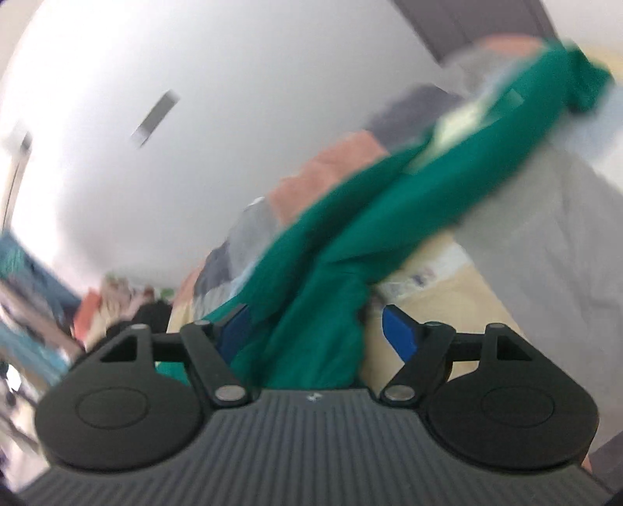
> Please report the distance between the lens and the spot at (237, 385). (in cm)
6.0
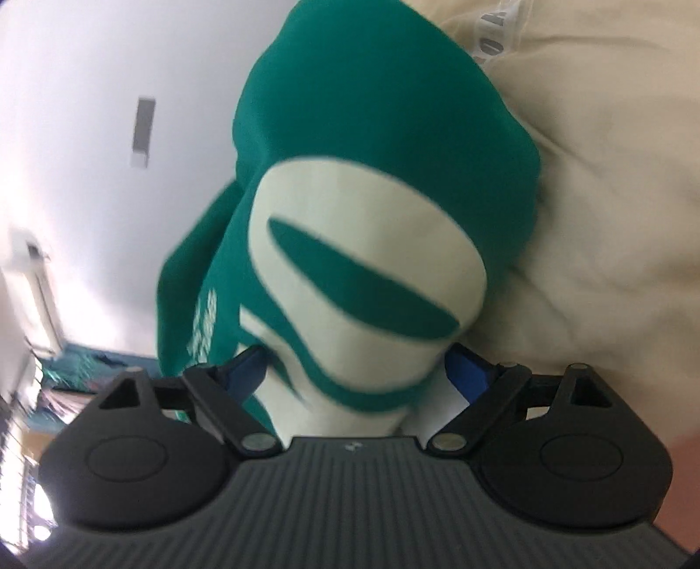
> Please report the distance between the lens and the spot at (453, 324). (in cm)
11.0
